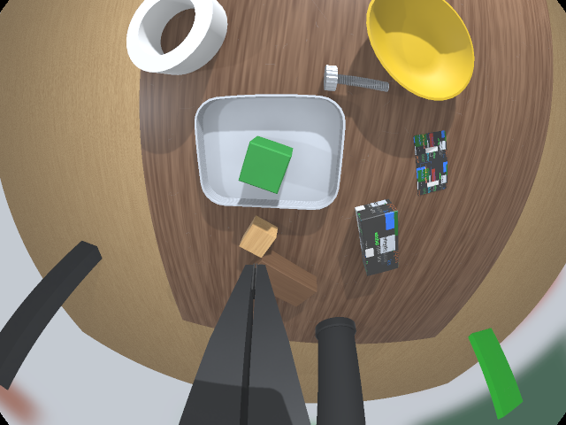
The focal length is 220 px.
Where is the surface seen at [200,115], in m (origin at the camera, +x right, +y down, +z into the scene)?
(-0.098, -0.115, 0.225)

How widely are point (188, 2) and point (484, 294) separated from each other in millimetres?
2536

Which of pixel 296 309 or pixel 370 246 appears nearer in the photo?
pixel 370 246

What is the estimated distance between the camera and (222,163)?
26.3cm

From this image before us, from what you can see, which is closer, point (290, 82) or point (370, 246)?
point (290, 82)

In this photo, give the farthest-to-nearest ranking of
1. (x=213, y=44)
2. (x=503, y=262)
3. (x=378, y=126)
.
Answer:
1. (x=503, y=262)
2. (x=378, y=126)
3. (x=213, y=44)

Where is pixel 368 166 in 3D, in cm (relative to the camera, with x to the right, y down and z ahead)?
(10.7, -5.8, 25.2)

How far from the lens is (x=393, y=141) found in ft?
0.767

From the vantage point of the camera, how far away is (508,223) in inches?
10.44

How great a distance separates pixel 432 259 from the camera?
315 mm

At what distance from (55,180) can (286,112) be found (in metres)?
2.111

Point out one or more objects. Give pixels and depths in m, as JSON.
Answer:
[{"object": "cube", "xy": [265, 164], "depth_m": 0.214}, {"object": "tray", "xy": [281, 126], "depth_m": 0.236}, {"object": "card", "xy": [431, 161], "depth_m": 0.238}, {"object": "bolt", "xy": [348, 80], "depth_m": 0.190}, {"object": "block", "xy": [258, 236], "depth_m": 0.283}, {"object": "box", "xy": [378, 235], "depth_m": 0.258}]

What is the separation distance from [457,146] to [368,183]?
15.0 cm

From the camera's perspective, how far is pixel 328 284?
353 millimetres

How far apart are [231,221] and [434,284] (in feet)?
1.334

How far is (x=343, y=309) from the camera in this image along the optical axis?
38.6 centimetres

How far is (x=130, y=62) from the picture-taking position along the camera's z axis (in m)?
0.709

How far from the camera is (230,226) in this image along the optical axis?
1.020 feet
